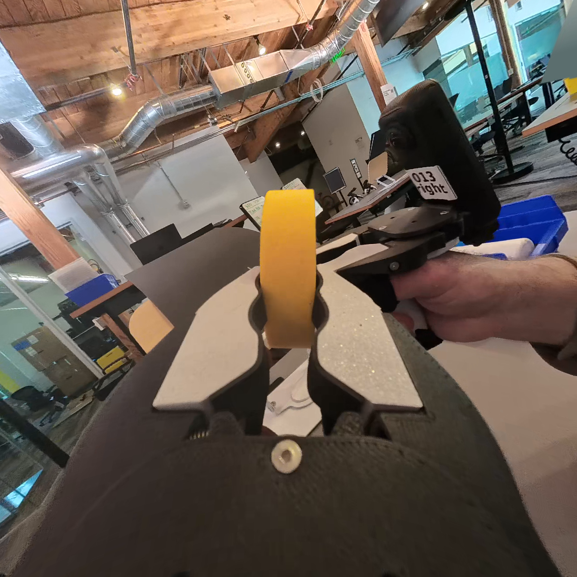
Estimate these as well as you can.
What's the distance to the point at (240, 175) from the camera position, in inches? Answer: 187.8 in
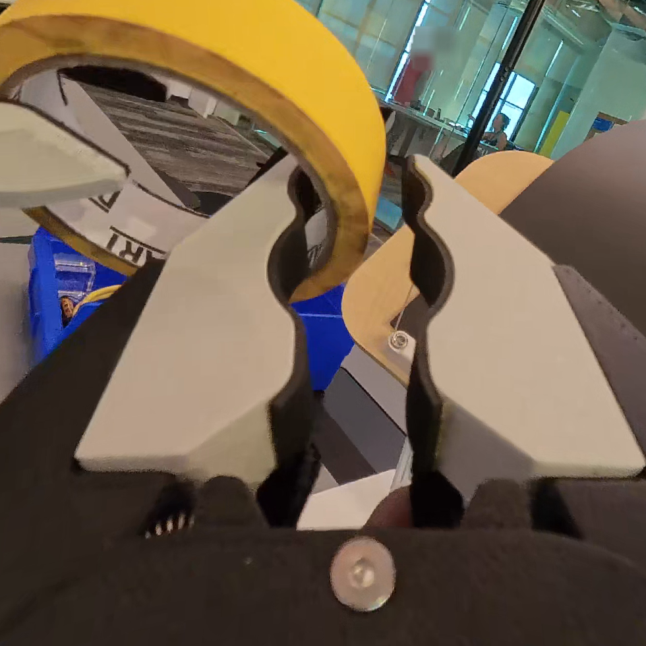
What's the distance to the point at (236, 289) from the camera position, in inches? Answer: 3.5 in
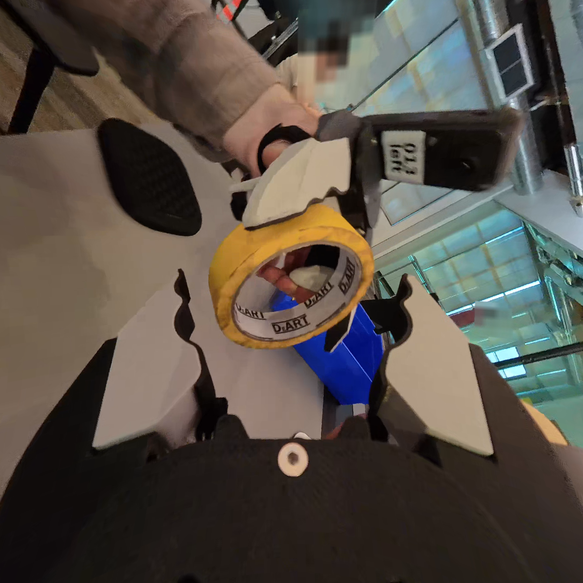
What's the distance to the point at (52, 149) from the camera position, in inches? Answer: 10.8 in
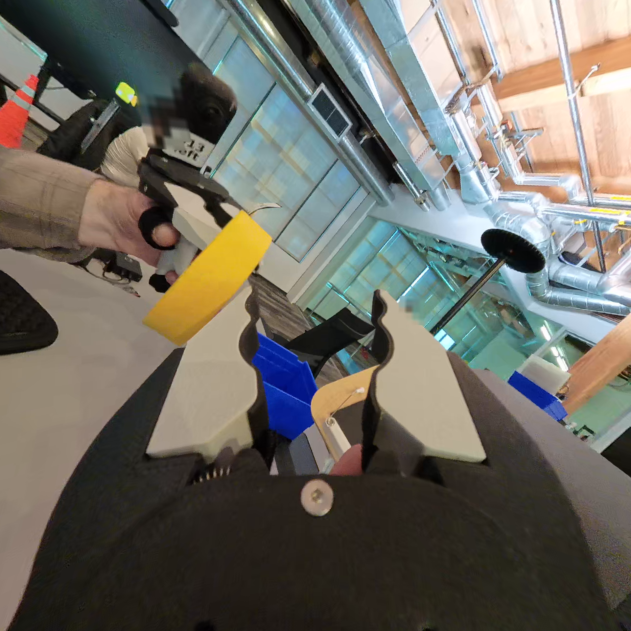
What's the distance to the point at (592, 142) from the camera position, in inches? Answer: 94.4 in
